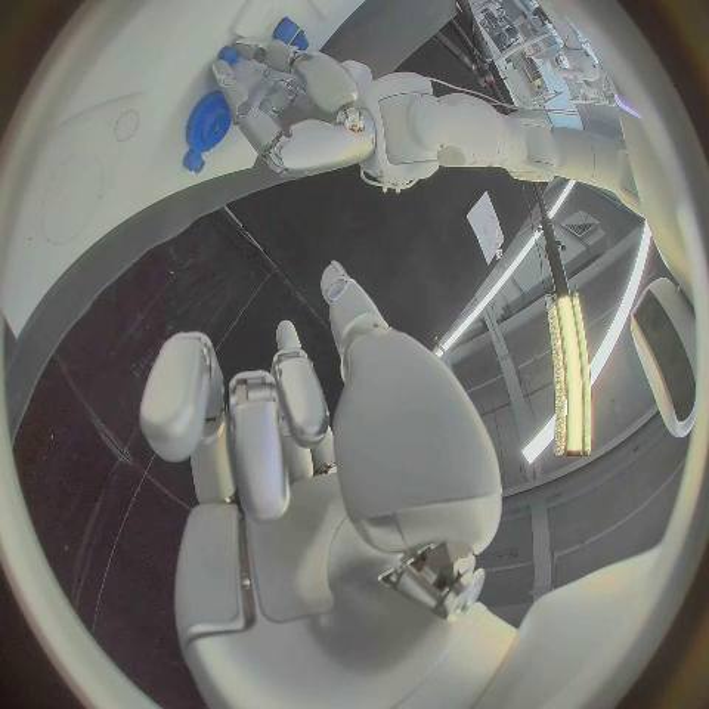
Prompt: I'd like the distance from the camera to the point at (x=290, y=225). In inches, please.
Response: 31.3 inches

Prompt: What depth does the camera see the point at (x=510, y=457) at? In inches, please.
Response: 71.2 inches

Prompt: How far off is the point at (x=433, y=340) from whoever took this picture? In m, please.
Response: 1.179 metres

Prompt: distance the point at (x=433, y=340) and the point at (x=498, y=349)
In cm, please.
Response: 159.8 centimetres

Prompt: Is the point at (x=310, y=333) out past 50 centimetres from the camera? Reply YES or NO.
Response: YES

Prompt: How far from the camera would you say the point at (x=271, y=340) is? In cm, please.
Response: 83.7 centimetres

